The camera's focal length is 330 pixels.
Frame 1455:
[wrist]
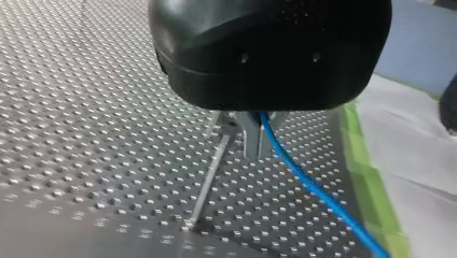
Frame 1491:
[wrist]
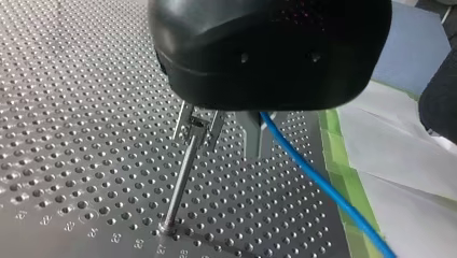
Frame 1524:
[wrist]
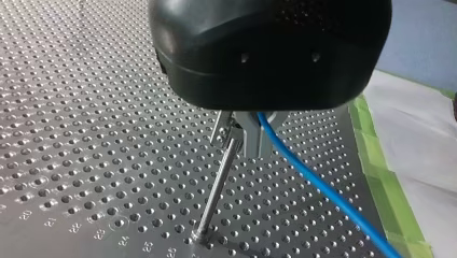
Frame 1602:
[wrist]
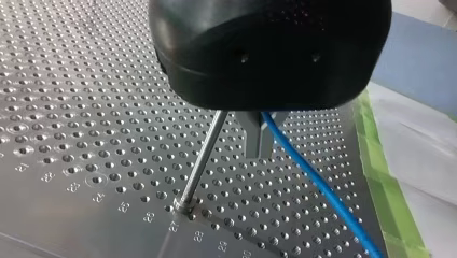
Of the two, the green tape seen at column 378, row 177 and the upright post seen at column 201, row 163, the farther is the green tape.
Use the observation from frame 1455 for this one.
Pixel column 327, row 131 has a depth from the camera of 53 centimetres.
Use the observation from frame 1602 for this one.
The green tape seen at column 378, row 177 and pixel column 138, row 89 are 32 centimetres apart.
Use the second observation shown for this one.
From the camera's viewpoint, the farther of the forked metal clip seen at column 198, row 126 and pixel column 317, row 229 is pixel column 317, row 229.
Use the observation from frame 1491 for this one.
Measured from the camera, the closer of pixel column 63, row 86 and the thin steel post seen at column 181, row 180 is the thin steel post seen at column 181, row 180.
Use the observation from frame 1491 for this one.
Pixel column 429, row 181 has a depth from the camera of 54 centimetres.
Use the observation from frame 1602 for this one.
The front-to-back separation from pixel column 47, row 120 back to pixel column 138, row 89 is 9 centimetres.
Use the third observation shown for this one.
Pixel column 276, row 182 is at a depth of 37 centimetres.
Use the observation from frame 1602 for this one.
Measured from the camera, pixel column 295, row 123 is 46 centimetres away.
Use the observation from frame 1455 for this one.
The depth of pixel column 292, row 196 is 39 centimetres.
